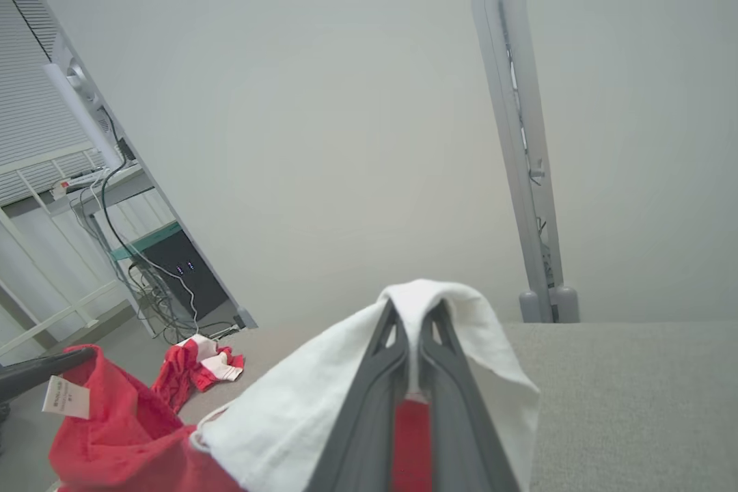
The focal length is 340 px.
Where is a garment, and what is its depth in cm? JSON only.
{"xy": [199, 364], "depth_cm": 53.9}
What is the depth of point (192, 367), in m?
0.535
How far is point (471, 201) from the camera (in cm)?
65.7
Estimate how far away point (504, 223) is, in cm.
65.4
